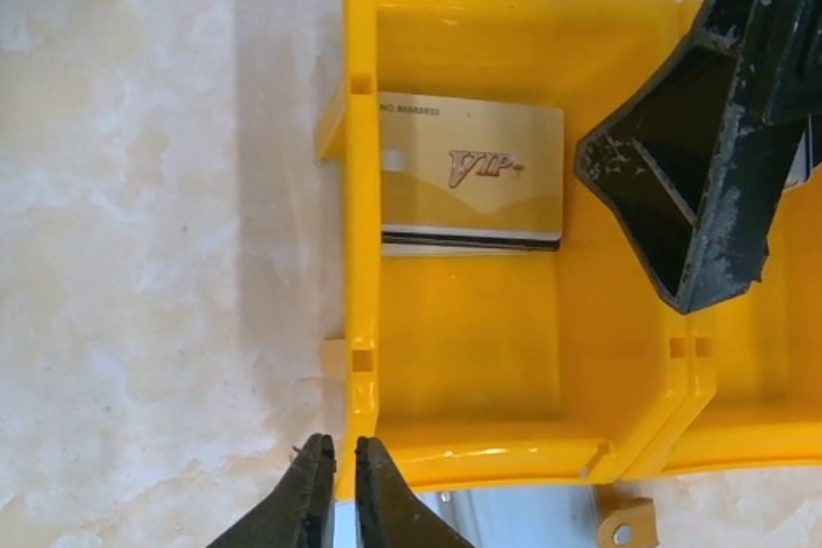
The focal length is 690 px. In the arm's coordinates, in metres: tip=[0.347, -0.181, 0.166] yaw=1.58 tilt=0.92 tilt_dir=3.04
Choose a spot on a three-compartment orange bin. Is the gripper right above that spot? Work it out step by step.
Three-compartment orange bin: pixel (529, 372)
Spot straight below the gripper: (290, 424)
Error right in the image: about 0.107 m
Error up in the image: about 0.023 m
Image right, in the arm's axes = (cos(yaw), sin(yaw)) = (cos(1.58), sin(1.58)) = (-0.009, 1.000)
Image up, in the arm's axes = (-sin(yaw), cos(yaw)) = (-1.000, -0.009)
Move = error right * image right + error up * image up = 0.107 * (-0.009, 1.000) + 0.023 * (-1.000, -0.009) = (-0.024, 0.107) m
Target = tip + move = (0.347, -0.181) + (-0.024, 0.107) = (0.323, -0.074) m
Length of the move = sqrt((-0.024)^2 + 0.107^2) = 0.110 m
Lined up (within 0.02 m)? 0.110 >= 0.02, so no
